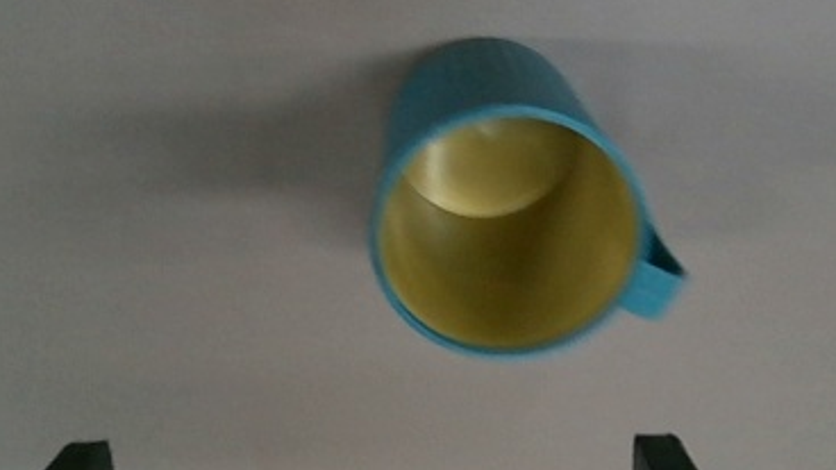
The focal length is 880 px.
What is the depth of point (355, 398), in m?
0.394
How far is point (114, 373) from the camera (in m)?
0.389
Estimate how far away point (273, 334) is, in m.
0.383
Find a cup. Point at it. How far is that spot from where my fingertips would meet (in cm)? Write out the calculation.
Where the fingertips would meet: at (375, 452), depth: about 16.4 cm
Cup: at (514, 237), depth: about 35.0 cm
Forward = object depth - fingertip depth = 35.0 - 16.4 = 18.6 cm
Right of the fingertips: about 4.3 cm
Down from the fingertips: about -1.8 cm
Distance = sqrt(forward^2 + right^2 + down^2) = sqrt(18.6^2 + 4.3^2 + (-1.8)^2) = 19.2 cm
